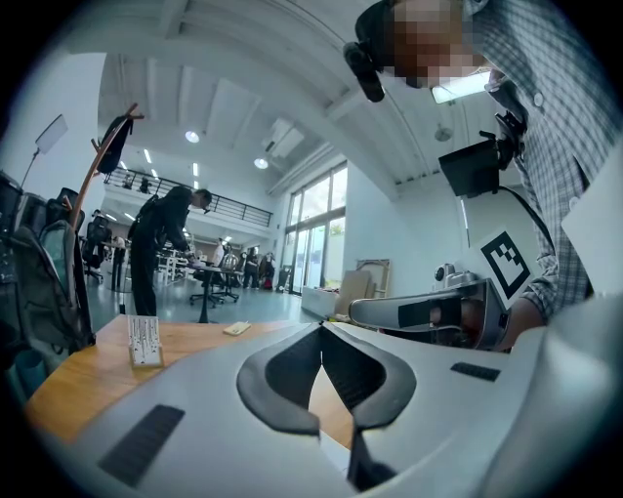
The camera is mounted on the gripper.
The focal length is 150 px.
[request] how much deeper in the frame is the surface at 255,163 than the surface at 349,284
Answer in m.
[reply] roughly 2.26 meters
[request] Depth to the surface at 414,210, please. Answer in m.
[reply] roughly 2.27 meters
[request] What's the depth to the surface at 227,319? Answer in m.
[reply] roughly 1.81 meters
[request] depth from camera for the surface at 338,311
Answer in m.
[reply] roughly 2.74 meters
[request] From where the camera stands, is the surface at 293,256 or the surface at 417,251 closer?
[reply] the surface at 417,251
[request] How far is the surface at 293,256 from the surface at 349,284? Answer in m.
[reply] roughly 2.58 meters
